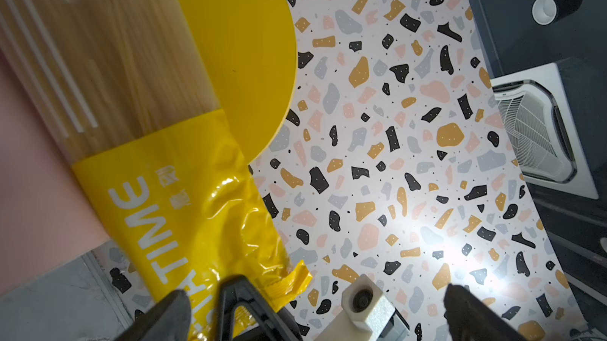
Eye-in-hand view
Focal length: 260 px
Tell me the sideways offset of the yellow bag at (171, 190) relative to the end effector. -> 0.071 m left.
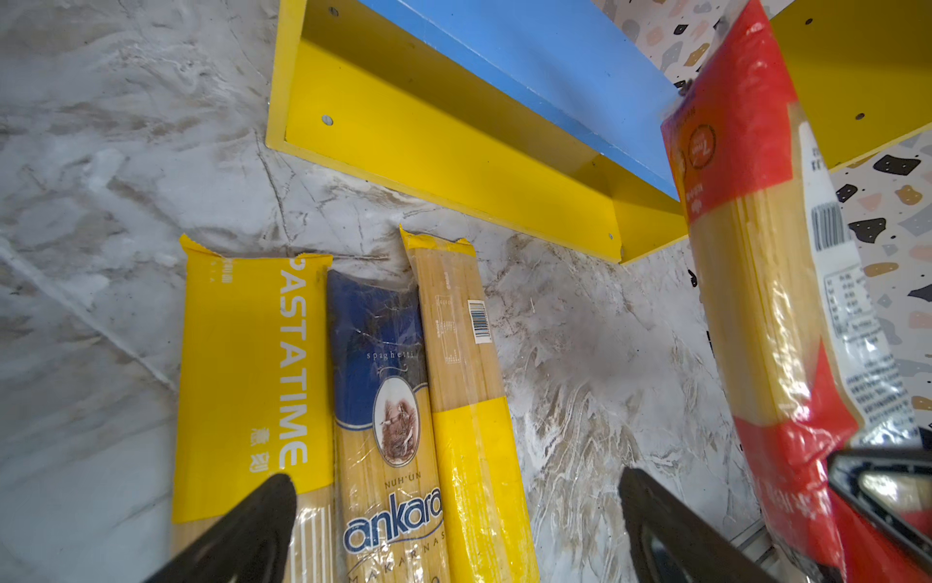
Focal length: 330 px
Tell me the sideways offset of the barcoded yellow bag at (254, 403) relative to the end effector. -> 0.117 m left.
